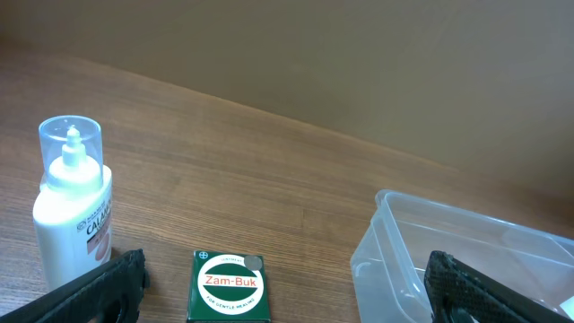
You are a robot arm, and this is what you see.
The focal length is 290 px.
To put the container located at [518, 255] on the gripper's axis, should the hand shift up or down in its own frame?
down
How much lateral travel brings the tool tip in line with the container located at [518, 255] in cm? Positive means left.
-27.7
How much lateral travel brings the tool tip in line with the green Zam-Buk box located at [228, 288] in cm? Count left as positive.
+4.9
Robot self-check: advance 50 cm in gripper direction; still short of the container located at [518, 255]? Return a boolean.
false
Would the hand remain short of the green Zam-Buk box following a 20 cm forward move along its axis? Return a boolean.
false
